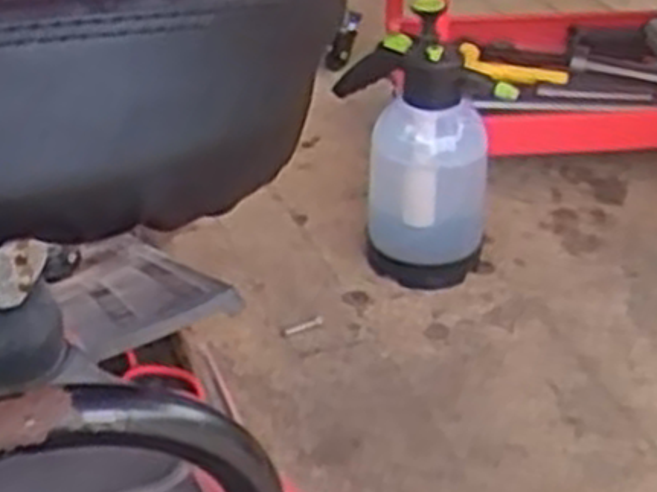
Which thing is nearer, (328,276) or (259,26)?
(259,26)

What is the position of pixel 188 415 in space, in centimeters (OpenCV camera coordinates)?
(-4.2, 5.1, 34.4)

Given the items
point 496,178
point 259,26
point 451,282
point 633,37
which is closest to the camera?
point 259,26

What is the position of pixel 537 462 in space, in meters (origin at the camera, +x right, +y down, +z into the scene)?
(0.215, 0.223, 1.189)

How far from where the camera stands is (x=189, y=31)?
27.3cm

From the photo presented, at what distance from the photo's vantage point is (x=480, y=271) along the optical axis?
1.430 meters

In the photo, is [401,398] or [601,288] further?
[601,288]

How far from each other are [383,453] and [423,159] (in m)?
0.352

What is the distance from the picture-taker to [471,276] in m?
1.417

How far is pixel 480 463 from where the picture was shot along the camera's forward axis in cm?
118.5

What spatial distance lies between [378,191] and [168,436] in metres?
1.078

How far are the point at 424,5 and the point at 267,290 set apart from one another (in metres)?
0.391

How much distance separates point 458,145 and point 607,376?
31.3cm

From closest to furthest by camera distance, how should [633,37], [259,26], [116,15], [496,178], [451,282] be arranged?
[116,15]
[259,26]
[451,282]
[496,178]
[633,37]

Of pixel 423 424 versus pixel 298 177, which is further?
pixel 298 177

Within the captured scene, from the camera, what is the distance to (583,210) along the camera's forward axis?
1.568 meters

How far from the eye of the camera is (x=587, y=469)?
1.178m

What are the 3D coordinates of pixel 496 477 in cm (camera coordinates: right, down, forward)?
(17.0, 23.5, 117.3)

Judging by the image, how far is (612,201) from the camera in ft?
5.286

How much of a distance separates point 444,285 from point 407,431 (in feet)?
0.771

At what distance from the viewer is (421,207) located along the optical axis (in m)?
1.398

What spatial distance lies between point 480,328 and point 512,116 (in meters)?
0.344

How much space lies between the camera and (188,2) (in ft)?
0.896
